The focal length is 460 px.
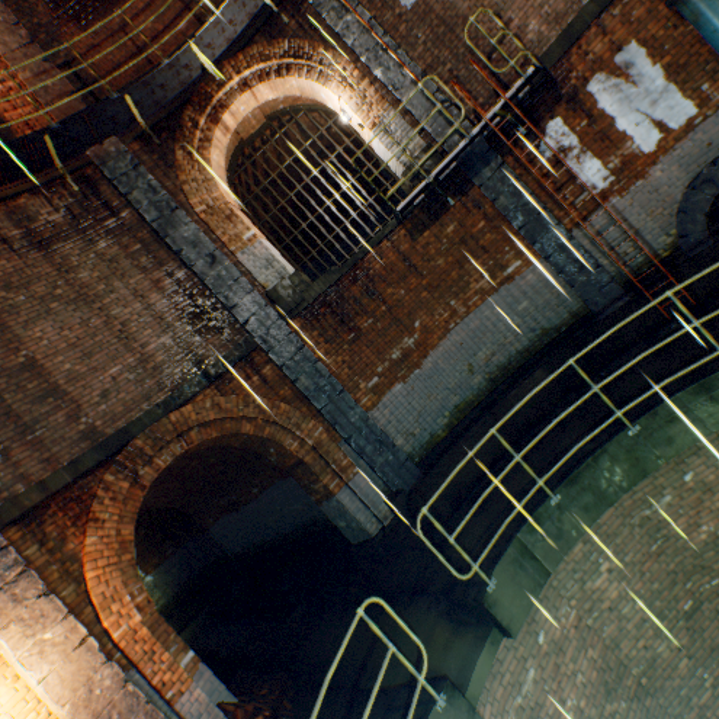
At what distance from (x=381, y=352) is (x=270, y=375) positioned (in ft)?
7.62

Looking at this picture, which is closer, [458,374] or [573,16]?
[573,16]

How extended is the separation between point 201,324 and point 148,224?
2350 mm

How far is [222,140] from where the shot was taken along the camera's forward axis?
10.3 metres

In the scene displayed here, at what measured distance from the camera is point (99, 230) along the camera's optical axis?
910cm

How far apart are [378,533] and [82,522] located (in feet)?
16.3

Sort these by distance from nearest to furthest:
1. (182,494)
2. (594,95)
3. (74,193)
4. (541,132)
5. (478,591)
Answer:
1. (478,591)
2. (594,95)
3. (541,132)
4. (74,193)
5. (182,494)

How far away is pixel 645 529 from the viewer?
6.81 metres

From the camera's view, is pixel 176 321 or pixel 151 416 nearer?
pixel 151 416

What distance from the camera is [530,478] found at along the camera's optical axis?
23.7 ft

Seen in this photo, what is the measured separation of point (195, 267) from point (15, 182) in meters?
3.50

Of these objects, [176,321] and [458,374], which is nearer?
[176,321]

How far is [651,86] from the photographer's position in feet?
23.6

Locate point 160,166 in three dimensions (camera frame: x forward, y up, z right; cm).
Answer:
(965, 407, -416)

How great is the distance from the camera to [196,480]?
1458 centimetres

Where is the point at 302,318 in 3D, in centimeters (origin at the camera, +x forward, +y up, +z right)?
(974, 88, -117)

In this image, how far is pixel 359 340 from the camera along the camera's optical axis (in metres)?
9.83

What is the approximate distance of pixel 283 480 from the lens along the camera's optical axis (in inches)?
466

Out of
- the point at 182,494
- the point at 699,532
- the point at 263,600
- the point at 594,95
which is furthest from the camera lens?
the point at 182,494

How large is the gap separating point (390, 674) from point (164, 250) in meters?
8.23

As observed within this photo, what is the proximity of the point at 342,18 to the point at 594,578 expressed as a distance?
10741mm

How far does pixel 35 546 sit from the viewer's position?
6.67 meters

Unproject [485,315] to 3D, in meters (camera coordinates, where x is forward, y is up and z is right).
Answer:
(9.71, 0.95, 2.69)
